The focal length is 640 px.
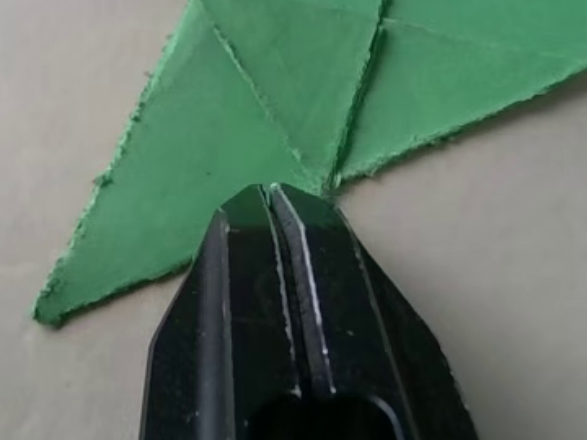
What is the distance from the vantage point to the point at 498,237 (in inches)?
4.26

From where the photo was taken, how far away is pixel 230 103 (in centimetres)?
11.3

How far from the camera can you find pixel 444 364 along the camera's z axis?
68 mm

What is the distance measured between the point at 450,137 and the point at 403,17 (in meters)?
0.025

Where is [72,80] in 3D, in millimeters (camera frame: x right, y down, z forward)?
(-41, -26, 113)

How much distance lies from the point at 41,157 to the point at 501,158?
0.079 meters

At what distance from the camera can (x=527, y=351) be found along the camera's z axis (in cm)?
10.2

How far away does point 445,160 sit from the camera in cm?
11.2

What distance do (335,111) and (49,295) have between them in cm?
5.7

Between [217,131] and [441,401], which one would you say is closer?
[441,401]

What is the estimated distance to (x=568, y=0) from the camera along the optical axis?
123 mm

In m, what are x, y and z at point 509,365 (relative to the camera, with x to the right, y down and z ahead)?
(0.032, 0.021, 0.101)

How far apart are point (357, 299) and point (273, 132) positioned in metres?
0.048

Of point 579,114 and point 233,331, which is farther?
point 579,114

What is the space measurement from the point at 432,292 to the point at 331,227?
2.9 centimetres

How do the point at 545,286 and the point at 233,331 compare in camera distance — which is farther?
the point at 545,286

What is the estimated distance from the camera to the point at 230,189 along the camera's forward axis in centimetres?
10.7

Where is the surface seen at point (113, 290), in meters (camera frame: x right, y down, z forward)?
(-0.028, 0.011, 0.100)

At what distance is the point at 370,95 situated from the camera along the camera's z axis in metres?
0.114

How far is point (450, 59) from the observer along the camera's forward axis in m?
0.117
